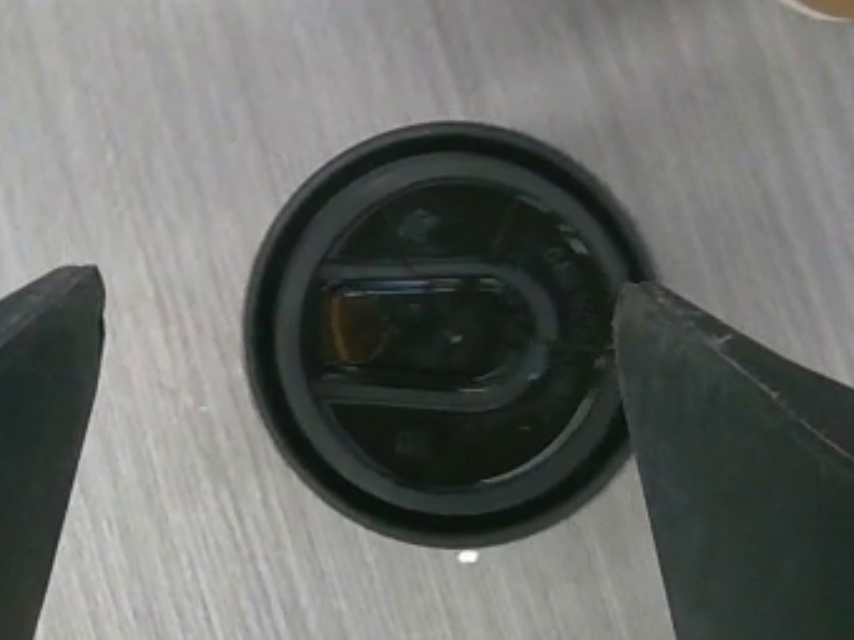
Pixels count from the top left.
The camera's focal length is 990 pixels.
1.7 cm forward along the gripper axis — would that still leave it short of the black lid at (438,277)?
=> yes
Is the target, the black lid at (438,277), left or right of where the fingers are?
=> right
